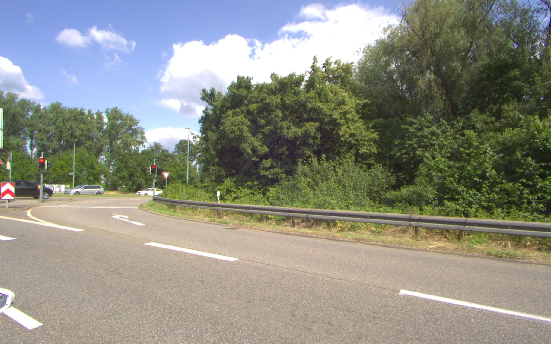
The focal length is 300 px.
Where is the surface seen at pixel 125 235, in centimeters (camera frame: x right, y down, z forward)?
(-420, 172, 829)

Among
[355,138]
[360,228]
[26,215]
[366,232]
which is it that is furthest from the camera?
[355,138]

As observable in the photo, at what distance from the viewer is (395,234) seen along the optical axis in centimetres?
885

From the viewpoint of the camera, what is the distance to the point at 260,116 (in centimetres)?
2345

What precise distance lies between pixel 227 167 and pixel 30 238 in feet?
67.0

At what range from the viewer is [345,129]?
22800 millimetres

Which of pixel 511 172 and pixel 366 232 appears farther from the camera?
pixel 511 172

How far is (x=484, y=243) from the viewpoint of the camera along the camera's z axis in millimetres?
7493

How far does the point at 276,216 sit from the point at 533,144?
921 cm

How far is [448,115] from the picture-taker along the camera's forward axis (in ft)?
74.2

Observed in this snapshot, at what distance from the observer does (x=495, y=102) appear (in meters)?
21.5

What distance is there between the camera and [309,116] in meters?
22.0

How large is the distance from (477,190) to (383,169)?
12475 mm

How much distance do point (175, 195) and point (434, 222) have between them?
14.3m

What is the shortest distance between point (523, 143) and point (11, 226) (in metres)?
17.0

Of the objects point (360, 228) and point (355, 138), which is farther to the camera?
point (355, 138)

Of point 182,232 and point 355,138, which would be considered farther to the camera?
point 355,138

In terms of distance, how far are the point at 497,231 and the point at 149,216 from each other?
13126 millimetres

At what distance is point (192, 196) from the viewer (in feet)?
66.7

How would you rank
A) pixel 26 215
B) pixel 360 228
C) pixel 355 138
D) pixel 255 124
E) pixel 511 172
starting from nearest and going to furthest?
pixel 360 228 → pixel 511 172 → pixel 26 215 → pixel 355 138 → pixel 255 124

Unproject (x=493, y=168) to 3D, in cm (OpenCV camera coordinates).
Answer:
(784, -13, 1062)

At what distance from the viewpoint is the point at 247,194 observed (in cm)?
2158

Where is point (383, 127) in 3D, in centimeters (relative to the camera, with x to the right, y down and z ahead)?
(908, -358, 2488)
